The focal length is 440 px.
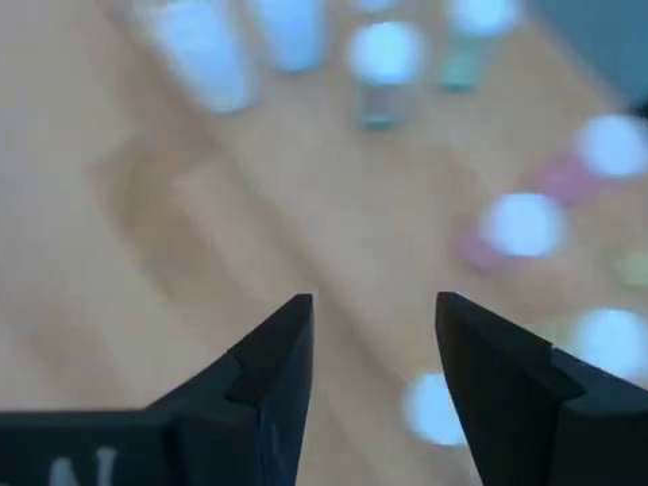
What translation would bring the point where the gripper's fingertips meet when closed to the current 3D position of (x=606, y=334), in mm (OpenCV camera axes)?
(95, 17, 55)

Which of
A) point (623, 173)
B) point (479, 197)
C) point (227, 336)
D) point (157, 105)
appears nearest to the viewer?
point (623, 173)

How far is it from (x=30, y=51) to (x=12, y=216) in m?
0.125

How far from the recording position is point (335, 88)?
255 millimetres

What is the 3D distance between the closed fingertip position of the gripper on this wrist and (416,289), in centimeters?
12.8

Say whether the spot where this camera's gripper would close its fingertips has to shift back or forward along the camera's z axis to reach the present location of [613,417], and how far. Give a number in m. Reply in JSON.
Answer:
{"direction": "back", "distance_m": 0.057}

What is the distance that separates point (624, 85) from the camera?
27.5 cm

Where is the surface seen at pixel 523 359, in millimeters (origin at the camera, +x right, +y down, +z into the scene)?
(33, 19, 71)

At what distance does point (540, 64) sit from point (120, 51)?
285 mm

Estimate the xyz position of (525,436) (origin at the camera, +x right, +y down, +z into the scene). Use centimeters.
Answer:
(3.3, 3.1, 6.9)

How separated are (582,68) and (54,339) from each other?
363mm

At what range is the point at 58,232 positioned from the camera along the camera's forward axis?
30.0cm

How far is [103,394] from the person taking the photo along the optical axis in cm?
27.9

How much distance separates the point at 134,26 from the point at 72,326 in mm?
218

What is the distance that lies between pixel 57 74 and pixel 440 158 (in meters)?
0.281

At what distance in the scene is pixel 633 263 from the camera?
21.4cm

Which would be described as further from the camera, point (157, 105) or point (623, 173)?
point (157, 105)

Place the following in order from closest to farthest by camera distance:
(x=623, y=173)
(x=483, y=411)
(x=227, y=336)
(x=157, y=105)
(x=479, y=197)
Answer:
(x=483, y=411), (x=623, y=173), (x=479, y=197), (x=227, y=336), (x=157, y=105)

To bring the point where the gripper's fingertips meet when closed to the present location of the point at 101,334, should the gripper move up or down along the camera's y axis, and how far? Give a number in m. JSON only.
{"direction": "down", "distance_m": 0.041}

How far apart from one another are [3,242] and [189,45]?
20.6 centimetres

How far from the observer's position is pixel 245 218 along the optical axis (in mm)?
293

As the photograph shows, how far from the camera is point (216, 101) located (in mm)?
245

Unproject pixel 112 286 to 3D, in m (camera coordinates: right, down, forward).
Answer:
(-0.138, 0.029, 0.291)

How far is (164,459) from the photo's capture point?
36mm

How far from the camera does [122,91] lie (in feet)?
1.035

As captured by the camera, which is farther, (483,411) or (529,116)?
(529,116)

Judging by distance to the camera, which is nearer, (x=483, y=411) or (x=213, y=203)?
(x=483, y=411)
